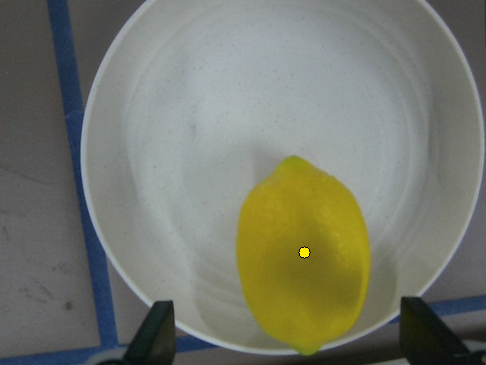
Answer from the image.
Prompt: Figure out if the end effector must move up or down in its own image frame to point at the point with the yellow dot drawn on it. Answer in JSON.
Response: {"value": "up"}

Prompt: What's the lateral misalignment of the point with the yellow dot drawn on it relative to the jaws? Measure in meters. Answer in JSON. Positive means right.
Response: {"right_m": 0.008}

